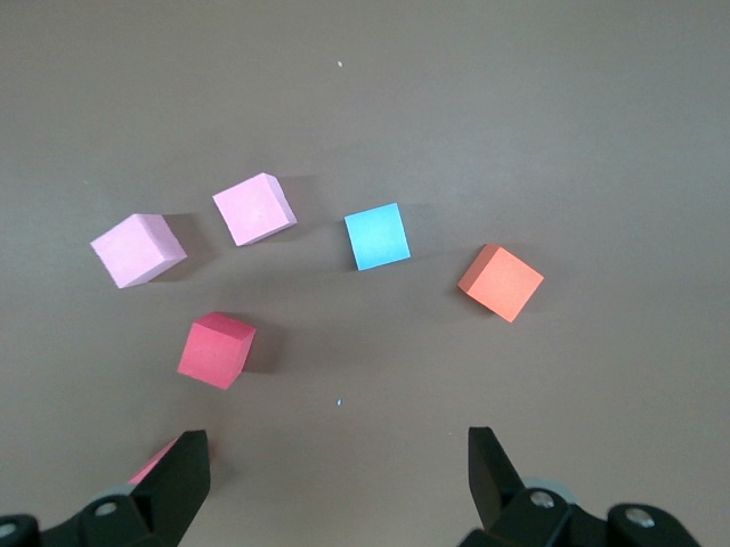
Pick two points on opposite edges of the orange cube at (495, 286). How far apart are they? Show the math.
True size ≈ 6.0 cm
Endpoints: (484, 304), (516, 258)
Size in pixels = √((516 - 484)² + (304 - 258)²) = 56 px
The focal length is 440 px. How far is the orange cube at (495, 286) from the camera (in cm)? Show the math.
Depth = focal length × true size / size in pixels = 440 × 6.0 / 56 = 47.1 cm
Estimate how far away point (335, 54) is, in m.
0.504
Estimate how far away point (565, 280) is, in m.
0.527
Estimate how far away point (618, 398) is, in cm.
54.2
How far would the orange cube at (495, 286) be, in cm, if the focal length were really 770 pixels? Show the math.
Depth = focal length × true size / size in pixels = 770 × 6.0 / 56 = 82.5 cm
